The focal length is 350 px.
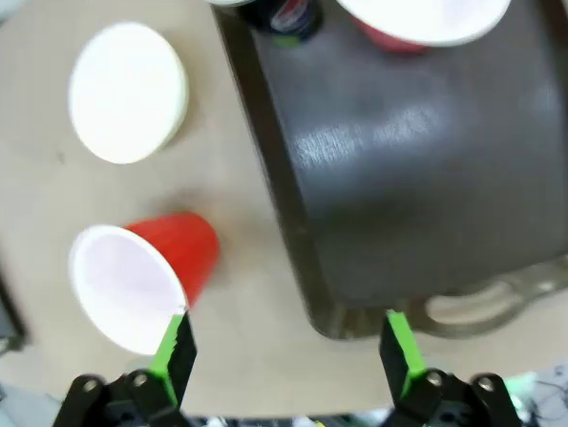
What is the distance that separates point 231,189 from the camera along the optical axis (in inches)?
11.84

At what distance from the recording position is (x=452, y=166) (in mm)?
255

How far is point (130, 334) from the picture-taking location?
0.786ft

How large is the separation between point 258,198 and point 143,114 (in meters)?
0.119

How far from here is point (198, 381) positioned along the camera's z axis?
37.2 centimetres

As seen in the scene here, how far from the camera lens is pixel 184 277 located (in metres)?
0.229

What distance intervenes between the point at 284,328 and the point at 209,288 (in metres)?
0.083

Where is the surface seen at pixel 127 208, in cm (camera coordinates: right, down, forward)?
(-15.9, -0.6, 32.8)

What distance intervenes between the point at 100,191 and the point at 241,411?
0.993 feet

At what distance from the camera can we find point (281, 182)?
0.269 metres

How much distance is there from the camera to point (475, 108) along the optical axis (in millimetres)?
238

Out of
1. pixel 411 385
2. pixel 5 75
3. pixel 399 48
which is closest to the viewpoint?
pixel 411 385

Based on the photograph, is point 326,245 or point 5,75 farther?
point 5,75

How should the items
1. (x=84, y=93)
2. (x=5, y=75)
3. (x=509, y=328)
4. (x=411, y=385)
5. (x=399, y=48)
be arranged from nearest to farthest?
(x=411, y=385)
(x=399, y=48)
(x=84, y=93)
(x=509, y=328)
(x=5, y=75)

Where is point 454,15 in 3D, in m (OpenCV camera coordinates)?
(0.083, -0.096, 0.134)

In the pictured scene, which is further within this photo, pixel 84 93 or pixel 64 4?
pixel 64 4

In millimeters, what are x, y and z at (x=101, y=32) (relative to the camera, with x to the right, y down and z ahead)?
(-185, -186, 286)

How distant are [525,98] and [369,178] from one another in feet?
0.503

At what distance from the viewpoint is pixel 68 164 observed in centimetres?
33.2

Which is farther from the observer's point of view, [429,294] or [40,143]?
[40,143]

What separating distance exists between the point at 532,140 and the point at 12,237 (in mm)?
621

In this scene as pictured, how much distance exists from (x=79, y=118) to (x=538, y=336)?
1.603ft

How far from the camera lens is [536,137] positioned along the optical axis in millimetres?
231
